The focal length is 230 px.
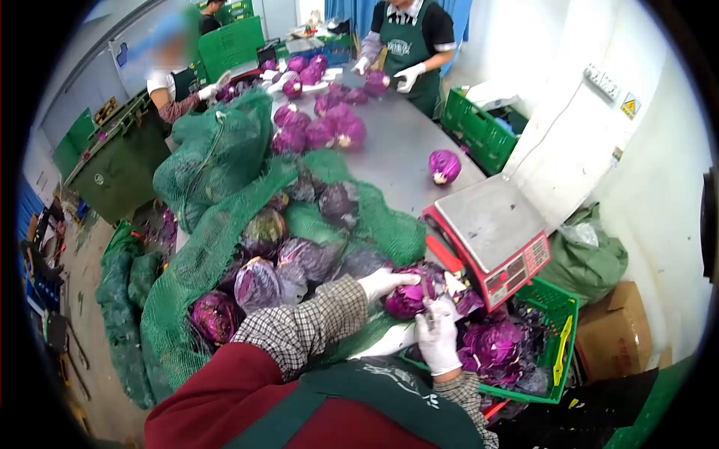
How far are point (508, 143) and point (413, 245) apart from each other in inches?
39.03

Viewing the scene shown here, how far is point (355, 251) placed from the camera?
1.856 feet

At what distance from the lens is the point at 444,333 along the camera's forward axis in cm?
35.1

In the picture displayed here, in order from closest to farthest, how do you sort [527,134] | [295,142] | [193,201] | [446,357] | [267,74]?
[446,357] → [193,201] → [295,142] → [527,134] → [267,74]

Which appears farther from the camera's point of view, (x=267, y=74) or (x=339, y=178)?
(x=267, y=74)

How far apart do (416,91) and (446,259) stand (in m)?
0.96

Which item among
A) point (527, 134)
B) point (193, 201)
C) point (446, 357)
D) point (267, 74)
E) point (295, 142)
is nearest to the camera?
point (446, 357)

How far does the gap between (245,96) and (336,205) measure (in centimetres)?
77.3

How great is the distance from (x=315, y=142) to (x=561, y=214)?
4.045 ft

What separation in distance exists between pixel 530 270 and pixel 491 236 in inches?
7.25

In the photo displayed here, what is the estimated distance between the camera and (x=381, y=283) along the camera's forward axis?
1.342 feet

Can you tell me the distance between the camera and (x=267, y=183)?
0.49 meters

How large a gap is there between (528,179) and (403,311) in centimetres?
107.0

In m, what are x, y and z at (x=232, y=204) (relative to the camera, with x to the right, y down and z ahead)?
(-0.348, -0.057, 0.516)

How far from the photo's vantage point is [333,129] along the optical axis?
29.81 inches

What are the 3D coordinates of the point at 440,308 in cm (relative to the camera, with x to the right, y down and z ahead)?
(13.1, 14.9, 38.3)

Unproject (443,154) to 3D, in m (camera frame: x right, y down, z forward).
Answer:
(0.231, -0.220, 0.650)

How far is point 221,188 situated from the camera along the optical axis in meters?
0.52

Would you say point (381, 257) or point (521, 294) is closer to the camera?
point (381, 257)

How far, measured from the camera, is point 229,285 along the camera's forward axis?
17.23 inches

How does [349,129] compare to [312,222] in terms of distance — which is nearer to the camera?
[312,222]

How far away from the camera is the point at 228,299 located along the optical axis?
0.43 metres

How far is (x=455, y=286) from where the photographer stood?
0.52 metres
